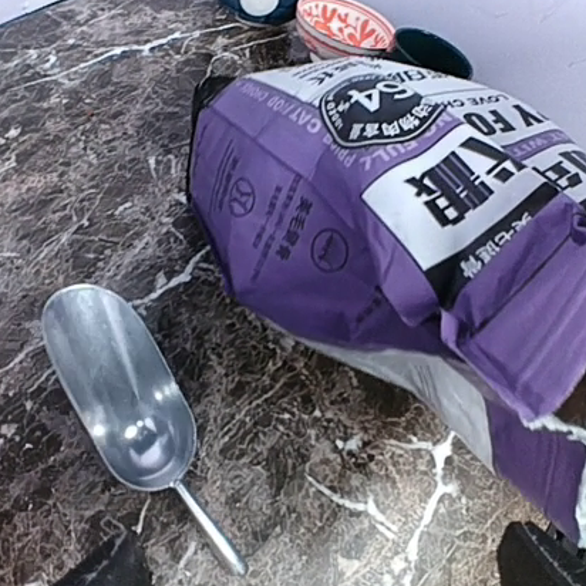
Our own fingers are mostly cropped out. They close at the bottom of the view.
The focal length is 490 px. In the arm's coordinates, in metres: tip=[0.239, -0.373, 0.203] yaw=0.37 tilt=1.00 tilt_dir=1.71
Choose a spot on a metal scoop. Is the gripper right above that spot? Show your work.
Metal scoop: pixel (121, 390)
Going straight down, the gripper lands at: (215, 561)
Error right in the picture ≈ -0.059 m
Error up in the picture ≈ 0.082 m
Picture right, in the arm's axes = (cos(yaw), sin(yaw)) = (cos(0.37), sin(0.37)) = (0.932, 0.362)
Picture up, in the arm's axes = (-sin(yaw), cos(yaw)) = (-0.362, 0.932)
Move = error right × picture right + error up × picture up = -0.059 × (0.932, 0.362) + 0.082 × (-0.362, 0.932) = (-0.085, 0.055) m
Goal = tip + move = (0.239, -0.373) + (-0.085, 0.055) = (0.154, -0.318) m
Length of the move = √((-0.085)² + 0.055²) = 0.101 m
Lined up (within 0.02 m)? 0.101 ≥ 0.02, so no
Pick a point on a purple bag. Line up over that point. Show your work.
Purple bag: pixel (342, 228)
Going straight down, the gripper lands at: (215, 561)
Error right in the picture ≈ 0.026 m
Error up in the picture ≈ 0.130 m
Picture right, in the arm's axes = (cos(yaw), sin(yaw)) = (cos(0.37), sin(0.37)) = (0.932, 0.362)
Picture up, in the arm's axes = (-sin(yaw), cos(yaw)) = (-0.362, 0.932)
Move = error right × picture right + error up × picture up = 0.026 × (0.932, 0.362) + 0.130 × (-0.362, 0.932) = (-0.023, 0.131) m
Goal = tip + move = (0.239, -0.373) + (-0.023, 0.131) = (0.216, -0.242) m
Length of the move = √((-0.023)² + 0.131²) = 0.133 m
Lined up before moving (within 0.02 m)? 0.133 ≥ 0.02, so no
